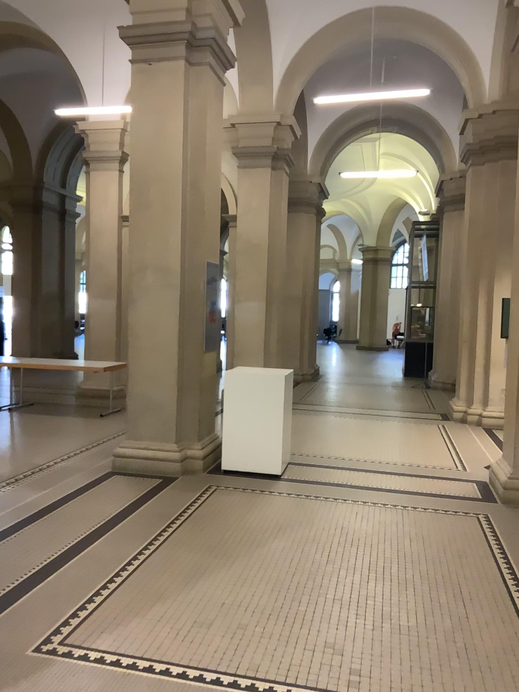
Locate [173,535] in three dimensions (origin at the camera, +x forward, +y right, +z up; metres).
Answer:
(4.03, -0.59, -1.37)

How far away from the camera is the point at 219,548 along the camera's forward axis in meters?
3.83

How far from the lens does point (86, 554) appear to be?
12.0 feet

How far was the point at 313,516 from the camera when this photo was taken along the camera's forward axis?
448 cm

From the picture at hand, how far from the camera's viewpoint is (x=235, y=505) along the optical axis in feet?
15.4

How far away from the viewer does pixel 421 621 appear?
118 inches

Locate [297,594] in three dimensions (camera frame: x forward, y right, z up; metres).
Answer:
(3.22, 0.22, -1.43)

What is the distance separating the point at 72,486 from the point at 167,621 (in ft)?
7.69

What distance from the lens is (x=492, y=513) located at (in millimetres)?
4625

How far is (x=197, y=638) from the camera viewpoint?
2.77m

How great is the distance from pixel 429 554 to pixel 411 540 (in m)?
0.23

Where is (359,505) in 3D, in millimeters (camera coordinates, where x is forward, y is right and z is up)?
(4762, 831, -1373)

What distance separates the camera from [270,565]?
3596 millimetres

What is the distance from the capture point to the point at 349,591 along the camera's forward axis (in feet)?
10.7
